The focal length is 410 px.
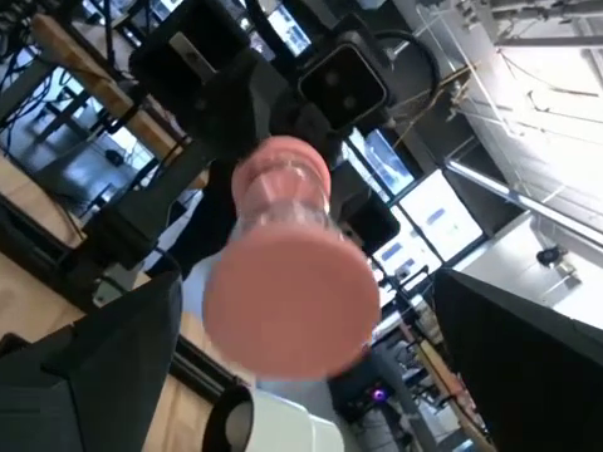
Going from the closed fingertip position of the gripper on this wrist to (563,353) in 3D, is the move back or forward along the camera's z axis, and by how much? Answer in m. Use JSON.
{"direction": "back", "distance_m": 0.041}

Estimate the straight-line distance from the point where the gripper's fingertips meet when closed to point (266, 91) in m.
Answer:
0.134

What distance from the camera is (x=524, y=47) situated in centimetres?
346.8

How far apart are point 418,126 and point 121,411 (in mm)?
4680

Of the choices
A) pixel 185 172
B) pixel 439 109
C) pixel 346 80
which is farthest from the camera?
pixel 439 109

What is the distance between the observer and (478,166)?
4569 millimetres

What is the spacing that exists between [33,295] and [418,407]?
3.208 m

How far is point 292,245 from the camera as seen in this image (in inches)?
3.69

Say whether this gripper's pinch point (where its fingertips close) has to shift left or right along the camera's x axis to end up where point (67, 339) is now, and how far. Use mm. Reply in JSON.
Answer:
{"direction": "left", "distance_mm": 44}

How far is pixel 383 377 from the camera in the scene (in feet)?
10.422

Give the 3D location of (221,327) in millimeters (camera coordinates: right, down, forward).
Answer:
(-19, 24, 98)

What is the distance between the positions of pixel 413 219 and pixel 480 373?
4.814m

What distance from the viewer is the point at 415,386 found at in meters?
3.514

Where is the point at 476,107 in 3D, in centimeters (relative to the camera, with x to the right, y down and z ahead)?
(180.8, -123.1, 431.7)

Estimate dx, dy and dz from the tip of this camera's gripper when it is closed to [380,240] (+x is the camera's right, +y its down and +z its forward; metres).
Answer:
(0.048, -0.008, 0.168)

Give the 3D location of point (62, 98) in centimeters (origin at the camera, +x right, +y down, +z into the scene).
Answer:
(-156.0, -83.2, 256.7)

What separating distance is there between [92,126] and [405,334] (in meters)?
2.969

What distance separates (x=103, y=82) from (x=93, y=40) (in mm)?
303

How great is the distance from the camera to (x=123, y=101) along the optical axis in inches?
52.78

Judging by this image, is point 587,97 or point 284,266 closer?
point 284,266

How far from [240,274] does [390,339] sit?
153.64 inches

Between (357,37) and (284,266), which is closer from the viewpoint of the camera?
(284,266)

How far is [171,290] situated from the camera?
9.5 cm

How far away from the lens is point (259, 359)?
0.102 meters

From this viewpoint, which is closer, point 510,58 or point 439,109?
point 510,58

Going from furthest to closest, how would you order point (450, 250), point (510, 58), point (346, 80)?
1. point (450, 250)
2. point (510, 58)
3. point (346, 80)

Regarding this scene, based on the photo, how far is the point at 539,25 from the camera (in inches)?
130.17
